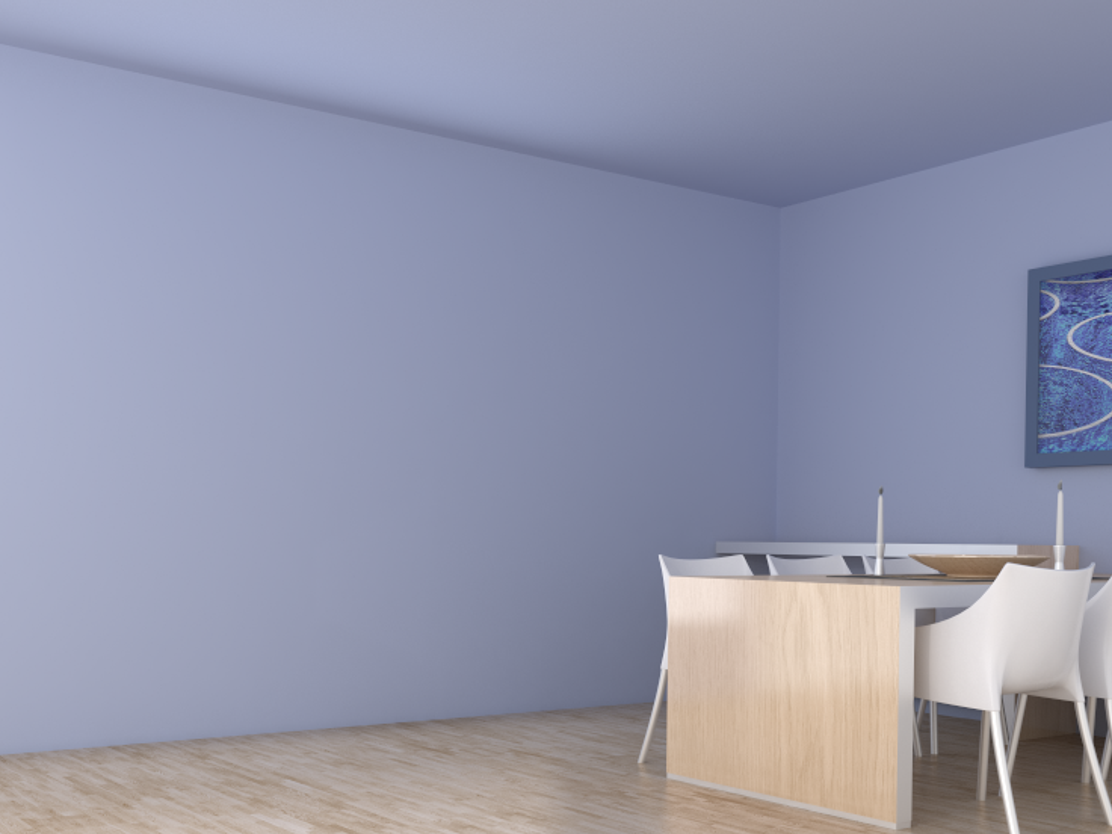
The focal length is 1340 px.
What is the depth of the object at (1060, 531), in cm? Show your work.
Endpoints: (1060, 482), (1060, 570)
Physical size ≈ 30.1 cm
Size in pixels = 570 − 482 = 88 px
Depth = focal length × physical size ÷ size in pixels = 1340 × 30.1 ÷ 88 = 458.3 cm
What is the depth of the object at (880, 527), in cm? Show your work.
Endpoints: (881, 488), (877, 576)
Physical size ≈ 33.8 cm
Size in pixels = √((881 − 877)² + (576 − 488)²) = 88 px
Depth = focal length × physical size ÷ size in pixels = 1340 × 33.8 ÷ 88 = 514.7 cm
